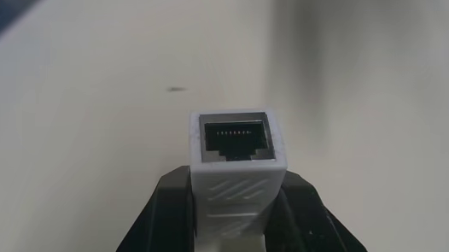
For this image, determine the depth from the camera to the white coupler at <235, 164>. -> approximately 2.9 in
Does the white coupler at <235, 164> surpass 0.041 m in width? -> no
